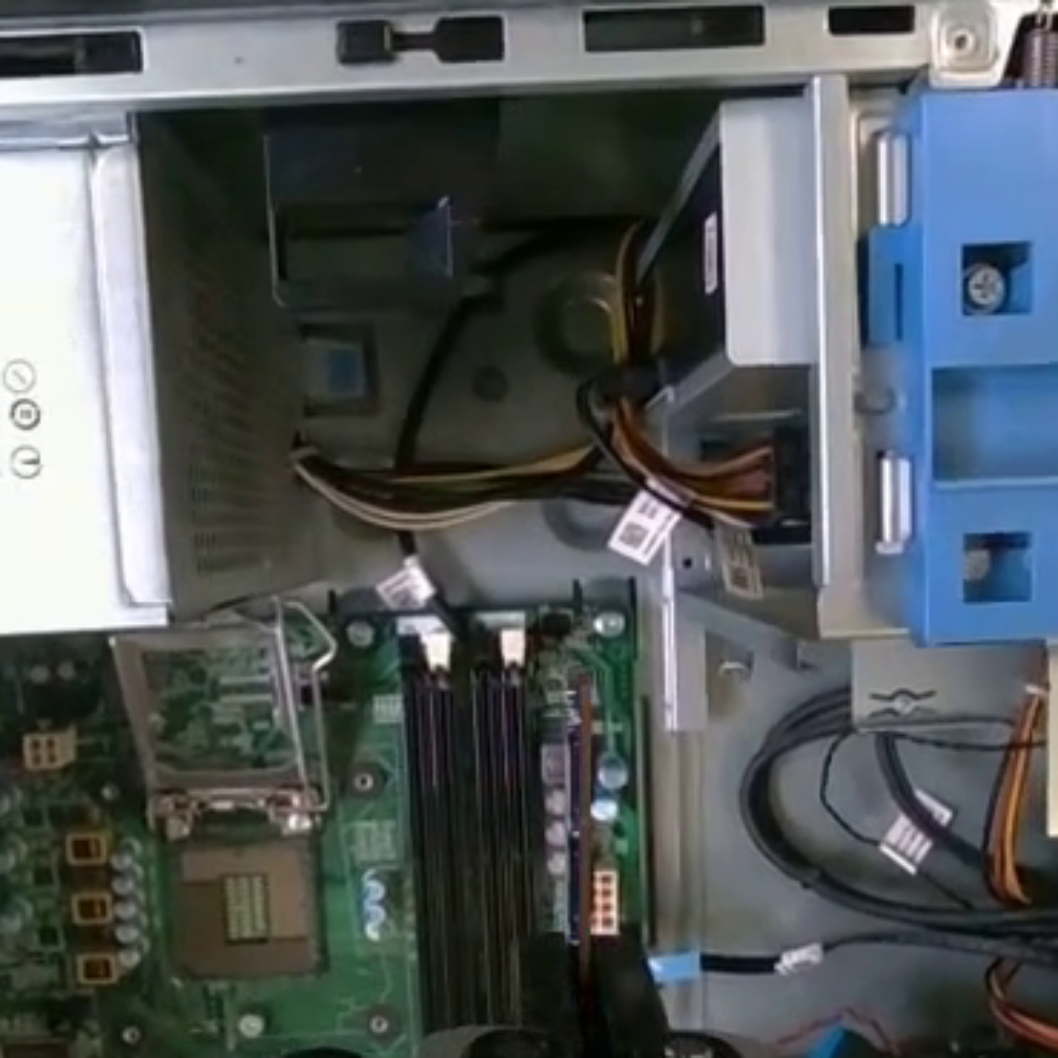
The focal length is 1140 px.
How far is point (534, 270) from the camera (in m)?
0.326
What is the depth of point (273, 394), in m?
0.285
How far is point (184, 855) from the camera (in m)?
0.332
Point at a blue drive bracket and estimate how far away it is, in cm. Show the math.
Position in the image: (1016, 359)
Opposite edges: (1020, 90), (1020, 640)
Span in the image = 640 - 90 = 550 px
True span ~ 8.2 cm
Distance = focal length * true span / span in the image = 1140 * 8.2 / 550 = 17.0 cm
